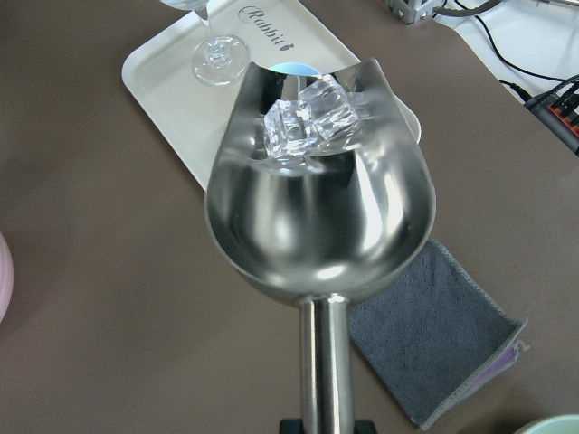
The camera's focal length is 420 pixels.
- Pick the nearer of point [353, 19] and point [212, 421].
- Point [212, 421]
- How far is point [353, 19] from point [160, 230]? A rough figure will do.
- 0.33 metres
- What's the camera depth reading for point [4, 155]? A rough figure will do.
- 0.49 metres
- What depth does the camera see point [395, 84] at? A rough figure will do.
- 0.46 metres
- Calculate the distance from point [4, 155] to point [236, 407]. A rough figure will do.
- 0.39 metres
